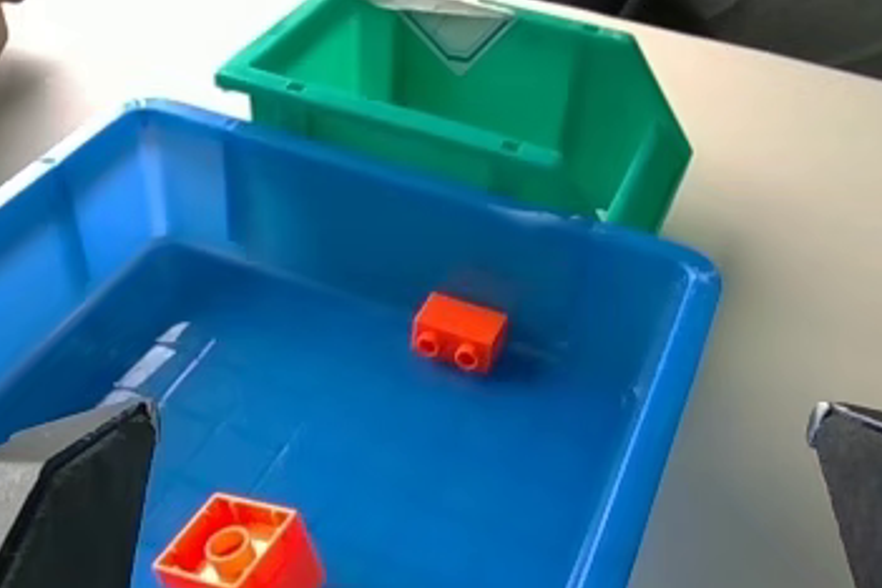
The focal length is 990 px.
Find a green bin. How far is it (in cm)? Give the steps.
Position in the image: (446, 91)
Edges: (265, 32), (689, 149)
Apparent size = sqrt((689 - 265)^2 + (149 - 32)^2) = 440 px
Real size ≈ 18.3 cm
Distance = focal length * real size / apparent size = 990 * 18.3 / 440 = 41.2 cm
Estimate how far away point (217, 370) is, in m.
0.349
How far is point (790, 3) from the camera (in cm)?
106.7
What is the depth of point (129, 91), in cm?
50.4
